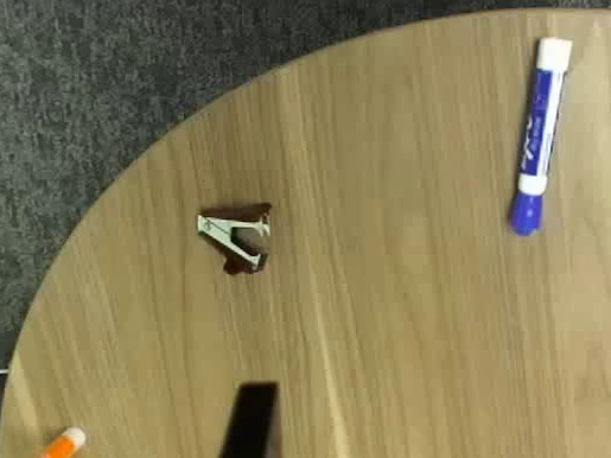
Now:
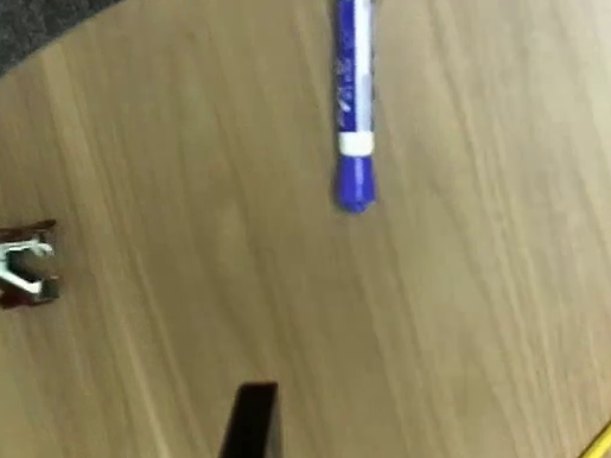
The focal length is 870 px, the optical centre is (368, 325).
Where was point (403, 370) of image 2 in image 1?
[538, 361]
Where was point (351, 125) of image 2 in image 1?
[532, 170]
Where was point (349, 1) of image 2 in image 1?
[547, 74]
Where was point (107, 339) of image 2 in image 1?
[299, 304]
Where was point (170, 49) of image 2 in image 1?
[388, 84]
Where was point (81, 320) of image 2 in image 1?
[280, 286]
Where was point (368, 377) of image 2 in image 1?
[508, 363]
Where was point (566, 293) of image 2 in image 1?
out of view
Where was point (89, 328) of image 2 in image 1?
[286, 293]
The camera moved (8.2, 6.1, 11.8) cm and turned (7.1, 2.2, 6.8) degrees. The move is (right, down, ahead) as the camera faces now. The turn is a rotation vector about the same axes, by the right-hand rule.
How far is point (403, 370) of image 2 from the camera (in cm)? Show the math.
In image 1: (538, 361)
Lens distortion: small
Without the rotation = (538, 361) rotated by (-7.1, -2.2, -6.8) degrees = (515, 451)
Shift in x = 515 - 403 = 112 px
Pixels from centre = 515 - 368 = 147 px
Depth = (focal length * move right - pixels from centre * move ahead) / shift = (870 * 8.2 - 147 * 11.8) / 112 = (7134 - 1734.6) / 112 = 5399.4 / 112 = 48.2 cm
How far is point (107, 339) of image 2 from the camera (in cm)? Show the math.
In image 1: (299, 304)
Lens distortion: small
Without the rotation = (299, 304) rotated by (-7.1, -2.2, -6.8) degrees = (269, 422)
Shift in x = 269 - 107 = 162 px
Pixels from centre = 269 - 368 = -99 px
Depth = (focal length * move right - pixels from centre * move ahead) / shift = (870 * 8.2 - (-99) * 11.8) / 162 = (7134 - (-1168.2)) / 162 = 8302.2 / 162 = 51.2 cm
